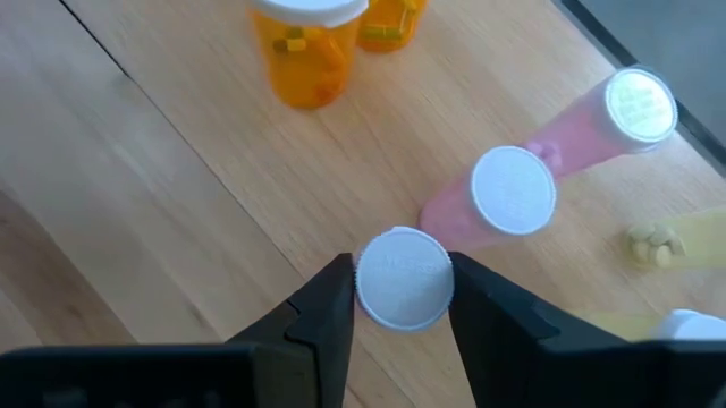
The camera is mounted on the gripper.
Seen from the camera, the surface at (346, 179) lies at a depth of 0.16 meters.
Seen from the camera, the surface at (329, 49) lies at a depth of 0.14 meters.
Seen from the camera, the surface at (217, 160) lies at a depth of 0.15 meters.
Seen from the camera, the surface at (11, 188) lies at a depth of 0.27 meters.
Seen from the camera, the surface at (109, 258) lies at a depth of 0.27 meters.
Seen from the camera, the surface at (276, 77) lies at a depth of 0.15 meters.
